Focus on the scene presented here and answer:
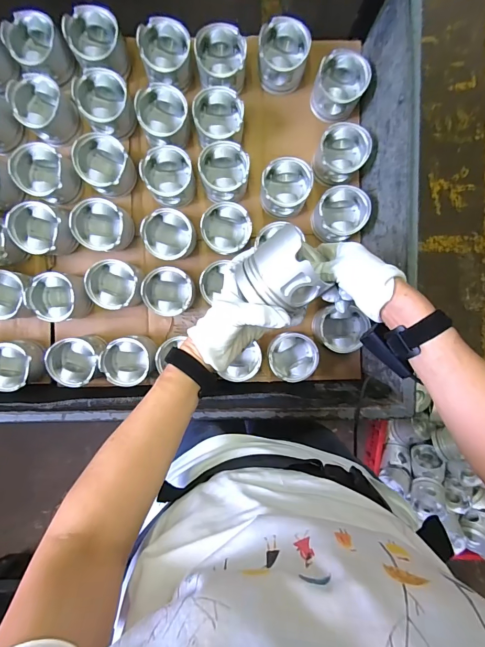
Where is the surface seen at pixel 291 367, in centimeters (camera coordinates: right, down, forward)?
(9.7, 8.7, 70.6)

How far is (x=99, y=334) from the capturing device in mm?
745

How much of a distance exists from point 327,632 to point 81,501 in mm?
225

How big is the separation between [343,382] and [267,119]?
570 mm

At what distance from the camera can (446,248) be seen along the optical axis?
4.061 feet

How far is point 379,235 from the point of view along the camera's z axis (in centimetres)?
66.6

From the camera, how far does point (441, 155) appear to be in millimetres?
1212

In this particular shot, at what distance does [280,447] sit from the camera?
16.87 inches

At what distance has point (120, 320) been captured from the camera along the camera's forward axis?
29.23 inches

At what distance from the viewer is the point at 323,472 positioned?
1.203 ft

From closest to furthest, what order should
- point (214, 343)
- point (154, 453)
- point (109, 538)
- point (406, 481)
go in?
1. point (109, 538)
2. point (154, 453)
3. point (214, 343)
4. point (406, 481)

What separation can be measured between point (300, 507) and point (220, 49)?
0.778 meters

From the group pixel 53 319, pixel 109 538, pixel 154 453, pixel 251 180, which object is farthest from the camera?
pixel 251 180

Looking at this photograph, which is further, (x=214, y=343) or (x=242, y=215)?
(x=242, y=215)

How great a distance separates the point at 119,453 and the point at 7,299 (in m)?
0.546

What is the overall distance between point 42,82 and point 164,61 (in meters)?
0.220

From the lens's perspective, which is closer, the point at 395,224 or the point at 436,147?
the point at 395,224

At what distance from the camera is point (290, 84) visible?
69.0cm

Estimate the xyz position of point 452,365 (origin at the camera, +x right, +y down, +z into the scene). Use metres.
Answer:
(0.209, 0.042, 0.352)

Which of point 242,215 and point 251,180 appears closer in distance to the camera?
point 242,215

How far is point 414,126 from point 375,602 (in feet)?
2.041

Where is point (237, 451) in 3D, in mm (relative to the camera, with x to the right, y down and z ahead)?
(-7, 153, 425)

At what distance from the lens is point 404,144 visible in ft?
1.867
